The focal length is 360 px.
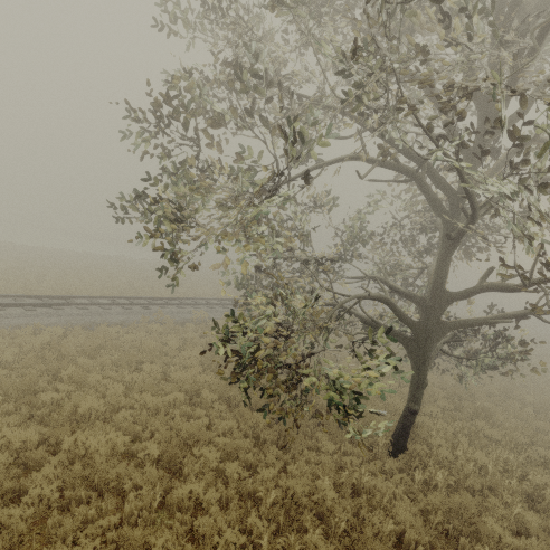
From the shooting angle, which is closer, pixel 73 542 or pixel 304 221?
pixel 73 542

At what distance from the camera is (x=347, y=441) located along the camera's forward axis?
965 centimetres

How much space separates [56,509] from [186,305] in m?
15.5

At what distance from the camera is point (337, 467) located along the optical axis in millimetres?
8365

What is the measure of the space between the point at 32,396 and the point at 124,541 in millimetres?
4952

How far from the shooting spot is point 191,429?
329 inches

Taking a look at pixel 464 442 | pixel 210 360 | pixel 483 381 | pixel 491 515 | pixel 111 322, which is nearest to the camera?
pixel 491 515

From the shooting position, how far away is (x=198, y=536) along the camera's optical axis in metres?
5.34

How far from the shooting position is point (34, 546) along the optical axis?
4.94 meters

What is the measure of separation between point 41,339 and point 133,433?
689 centimetres

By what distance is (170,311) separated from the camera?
19534 millimetres

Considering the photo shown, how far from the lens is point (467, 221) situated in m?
7.99

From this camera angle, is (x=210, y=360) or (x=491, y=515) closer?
(x=491, y=515)

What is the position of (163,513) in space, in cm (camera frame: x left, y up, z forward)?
(205, -441, 616)

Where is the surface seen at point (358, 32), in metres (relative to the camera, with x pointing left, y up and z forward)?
(-1.25, 3.59, 5.77)

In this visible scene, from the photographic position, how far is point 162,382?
36.7ft

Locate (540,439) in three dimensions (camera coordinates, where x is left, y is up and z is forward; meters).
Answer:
(-8.88, -5.56, 11.62)

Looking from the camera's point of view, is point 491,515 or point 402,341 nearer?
point 491,515

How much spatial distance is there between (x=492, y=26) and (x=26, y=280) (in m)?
23.9

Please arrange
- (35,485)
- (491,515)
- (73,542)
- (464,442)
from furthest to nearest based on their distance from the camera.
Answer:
(464,442)
(491,515)
(35,485)
(73,542)

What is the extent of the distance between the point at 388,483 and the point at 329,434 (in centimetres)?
209
